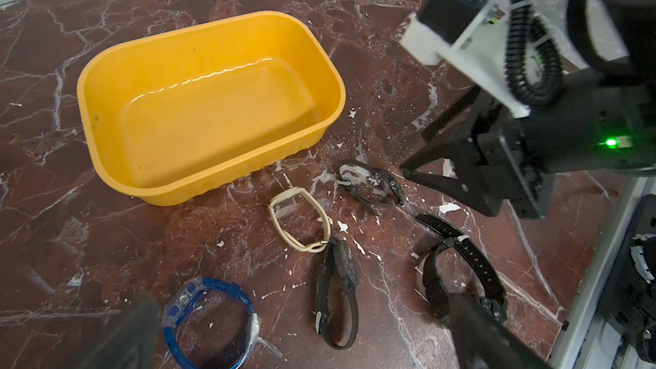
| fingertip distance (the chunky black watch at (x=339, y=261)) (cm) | 17 |
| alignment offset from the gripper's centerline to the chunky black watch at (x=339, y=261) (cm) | right 3 and down 12 |
